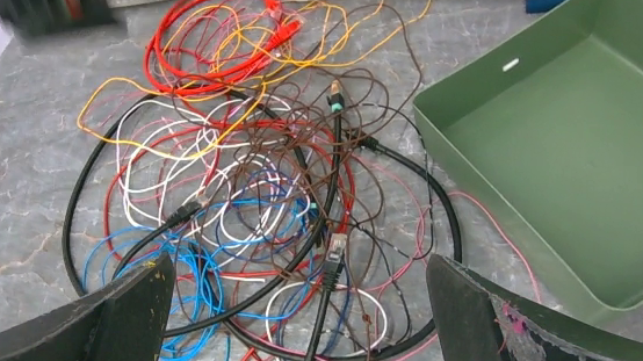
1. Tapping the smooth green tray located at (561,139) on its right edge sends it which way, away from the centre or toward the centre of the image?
Toward the centre.
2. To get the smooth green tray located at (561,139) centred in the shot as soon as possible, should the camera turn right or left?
Right.
